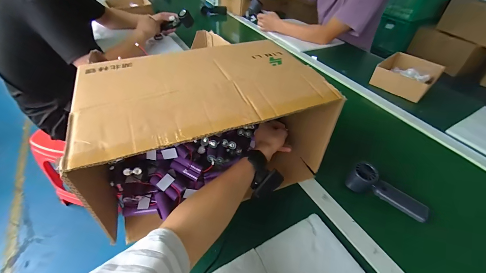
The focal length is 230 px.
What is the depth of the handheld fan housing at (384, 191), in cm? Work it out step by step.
Edge pixels: (348, 173), (429, 210)
True span ~ 18.4 cm
Apparent span = sqrt((429 - 348)**2 + (210 - 173)**2) = 89 px
Depth = focal length * true span / apparent span = 230 * 18.4 / 89 = 47.6 cm
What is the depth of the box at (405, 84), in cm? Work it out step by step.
Edge pixels: (378, 63), (432, 86)
True span ~ 21.5 cm
Apparent span = sqrt((432 - 378)**2 + (86 - 63)**2) = 59 px
Depth = focal length * true span / apparent span = 230 * 21.5 / 59 = 83.8 cm
